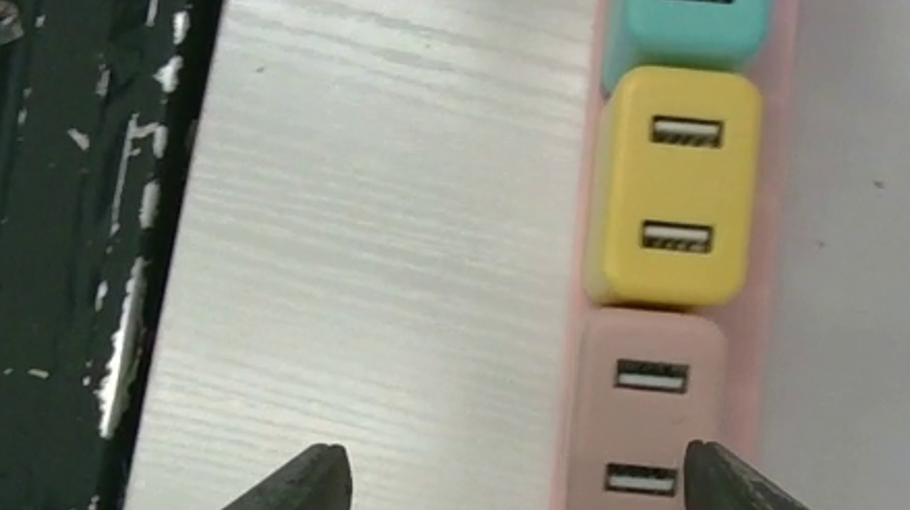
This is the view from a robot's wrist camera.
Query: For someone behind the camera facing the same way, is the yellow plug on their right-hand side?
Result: Yes.
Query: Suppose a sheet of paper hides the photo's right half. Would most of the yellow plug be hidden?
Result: Yes.
